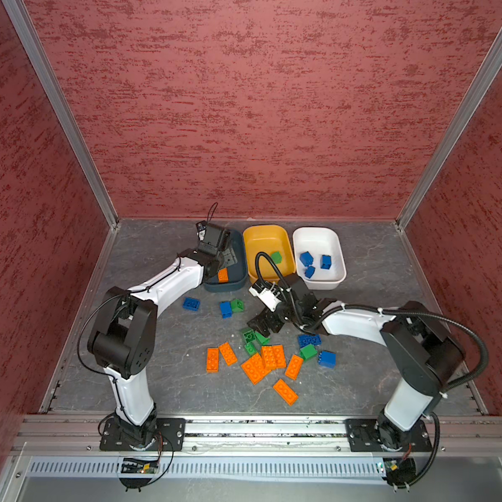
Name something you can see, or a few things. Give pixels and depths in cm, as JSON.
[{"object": "orange lego", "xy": [288, 394], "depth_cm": 81.8}, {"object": "orange lego large", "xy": [255, 368], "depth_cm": 86.3}, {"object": "orange lego right tilted", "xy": [294, 367], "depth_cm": 86.6}, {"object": "orange lego", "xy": [212, 363], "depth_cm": 86.5}]
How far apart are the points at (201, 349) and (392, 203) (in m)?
0.914
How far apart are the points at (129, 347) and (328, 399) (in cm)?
58.2
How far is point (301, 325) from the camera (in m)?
0.700
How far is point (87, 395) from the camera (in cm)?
82.3
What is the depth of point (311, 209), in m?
1.230
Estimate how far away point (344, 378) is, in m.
0.852
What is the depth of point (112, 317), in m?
0.501
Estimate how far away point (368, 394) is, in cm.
82.9
